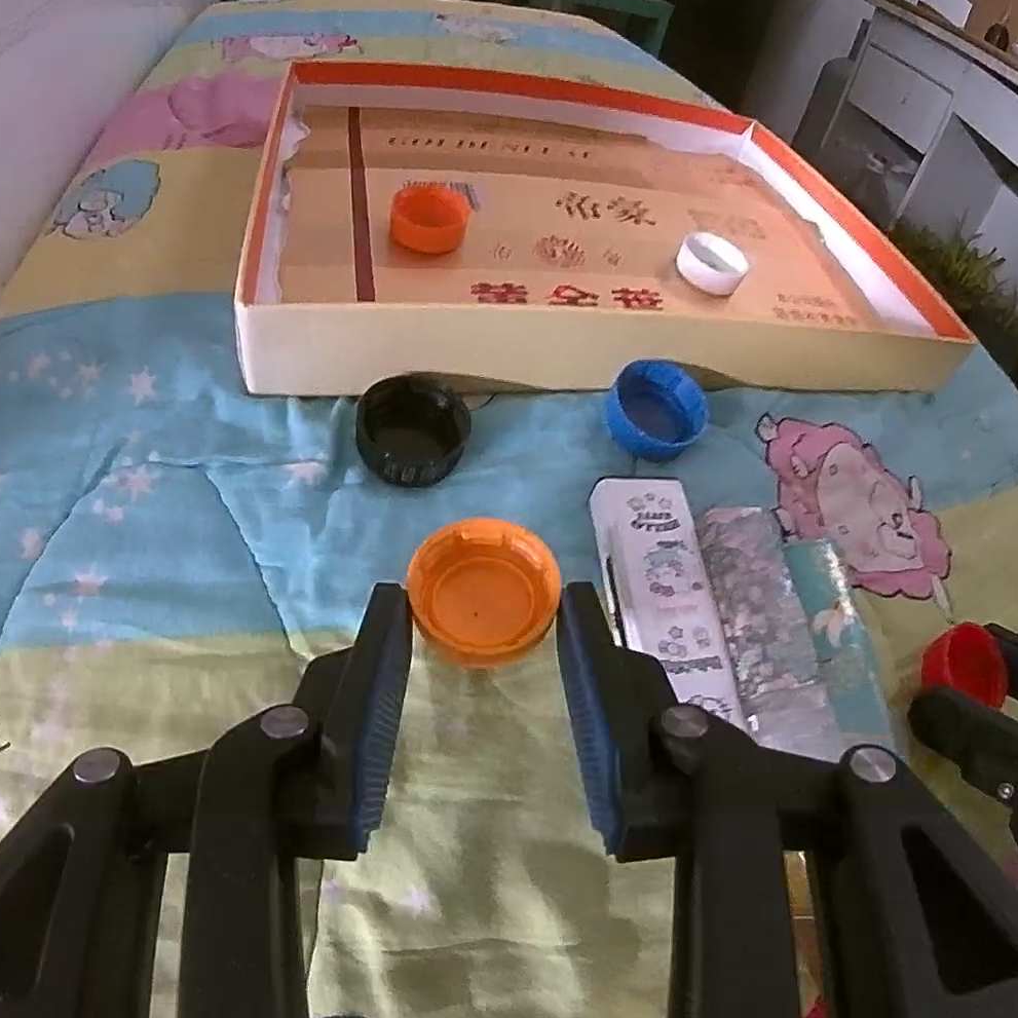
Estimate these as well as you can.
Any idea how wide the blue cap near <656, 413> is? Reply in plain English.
Measured across, the blue cap near <656, 413> comes to 3.0 centimeters.

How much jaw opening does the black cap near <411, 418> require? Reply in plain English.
For the black cap near <411, 418>, the width is 3.0 centimeters.

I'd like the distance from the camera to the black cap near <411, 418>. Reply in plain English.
Relative to the camera, the black cap near <411, 418> sits at a depth of 16.9 centimeters.

